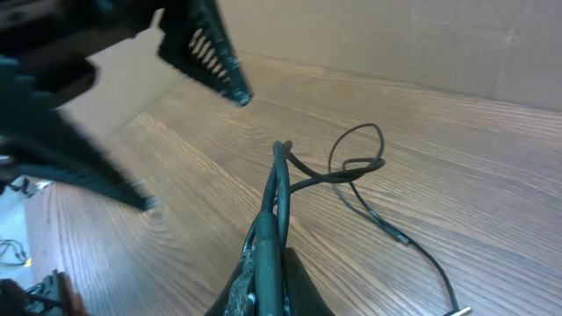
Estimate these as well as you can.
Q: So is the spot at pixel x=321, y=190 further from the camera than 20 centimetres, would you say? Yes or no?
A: yes
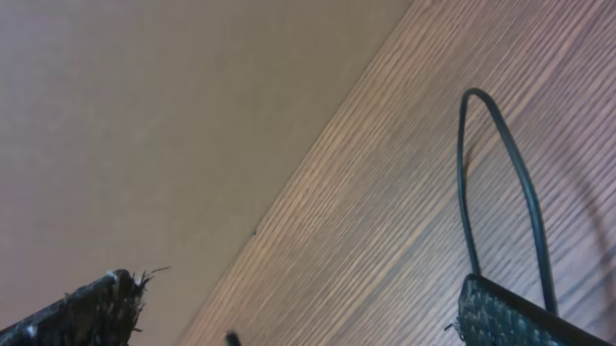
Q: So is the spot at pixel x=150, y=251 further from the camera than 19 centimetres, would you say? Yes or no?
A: yes
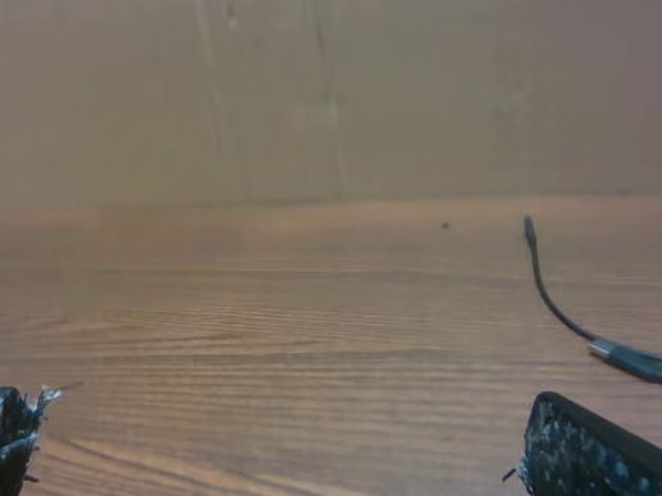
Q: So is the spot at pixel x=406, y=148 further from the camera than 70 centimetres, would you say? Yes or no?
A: no
